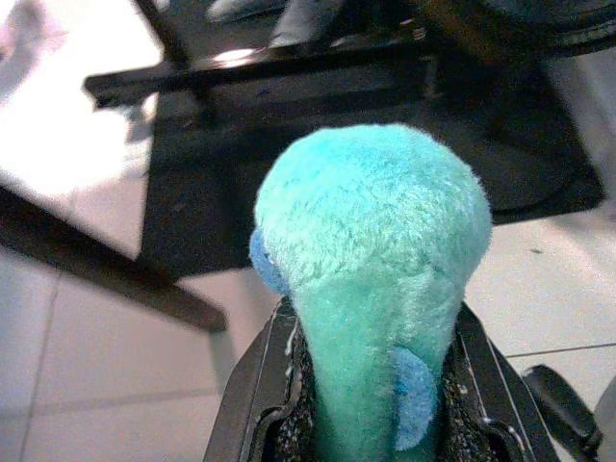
### the depth at point (554, 418) in cm?
57.5

### depth from camera for point (410, 329)
I need it in cm.
6.7

### How far apart, point to point, are point (322, 297) and point (40, 344) in cm?
93.7

### How much larger is the depth of point (178, 136) than that of point (322, 297) in cm?
89.0

